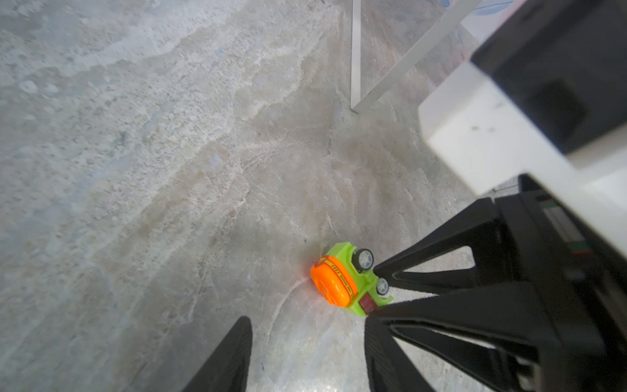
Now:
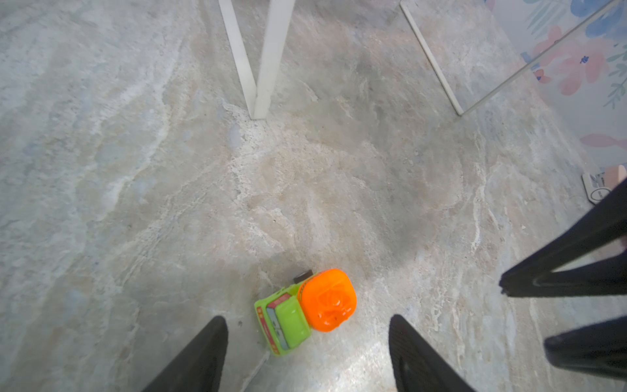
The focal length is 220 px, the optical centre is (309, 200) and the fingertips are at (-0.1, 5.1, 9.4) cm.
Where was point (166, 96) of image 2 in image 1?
[303, 64]
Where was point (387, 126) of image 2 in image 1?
[439, 167]
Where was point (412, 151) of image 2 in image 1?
[452, 196]
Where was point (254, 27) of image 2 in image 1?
[370, 49]
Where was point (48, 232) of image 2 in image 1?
[213, 109]
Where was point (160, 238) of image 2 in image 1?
[274, 153]
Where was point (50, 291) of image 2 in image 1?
[204, 146]
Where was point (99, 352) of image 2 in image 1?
[219, 202]
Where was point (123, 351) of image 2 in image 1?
[232, 211]
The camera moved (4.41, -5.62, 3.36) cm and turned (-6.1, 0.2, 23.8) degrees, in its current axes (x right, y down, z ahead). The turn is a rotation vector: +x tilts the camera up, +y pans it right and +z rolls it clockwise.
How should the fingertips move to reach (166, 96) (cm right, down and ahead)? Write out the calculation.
In image 1: (303, 64)
Lens distortion: small, but non-square pixels can throw off triangulation
Depth by eye ≈ 15.5 cm
Right of the camera ≈ -10.1 cm
Down from the camera ≈ -6.9 cm
From the fingertips = (right, down, depth) − fingertips = (-10.1, -6.9, 15.5) − (-0.1, 5.1, 9.4) = (-10.0, -12.0, 6.1) cm
Between the fingers? no
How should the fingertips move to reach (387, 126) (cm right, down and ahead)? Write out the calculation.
In image 1: (439, 167)
Lens distortion: small, but non-square pixels can throw off triangulation
Depth by eye ≈ 23.5 cm
Right of the camera ≈ 8.4 cm
Down from the camera ≈ -7.4 cm
From the fingertips = (right, down, depth) − fingertips = (8.4, -7.4, 23.5) − (-0.1, 5.1, 9.4) = (8.5, -12.5, 14.1) cm
Between the fingers? no
